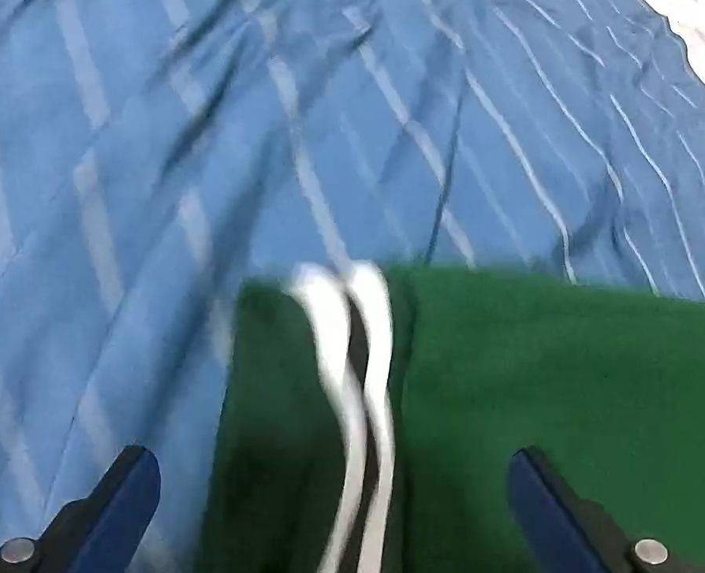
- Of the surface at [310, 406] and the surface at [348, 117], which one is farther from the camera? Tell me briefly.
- It's the surface at [348, 117].
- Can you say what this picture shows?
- It shows a piece of green fabric lying on a wrinkled blue striped sheet, with your two gripper fingers at the bottom of the view.
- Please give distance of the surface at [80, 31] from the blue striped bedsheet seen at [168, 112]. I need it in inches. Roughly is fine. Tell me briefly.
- Close to 4 inches.
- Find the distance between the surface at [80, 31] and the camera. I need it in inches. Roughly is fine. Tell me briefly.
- 9 inches.
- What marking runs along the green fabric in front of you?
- Two white stripes with black between them
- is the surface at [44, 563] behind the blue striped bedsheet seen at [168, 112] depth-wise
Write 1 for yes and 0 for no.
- 0
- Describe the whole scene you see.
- Wrinkled blue fabric with pale stripes covers most of the view, and a green cloth with white and black bands lies on it toward the lower right. Your two dark gripper fingers with blue pads reach in from the lower left and lower right. A bit of something whitish shows in the top right corner.
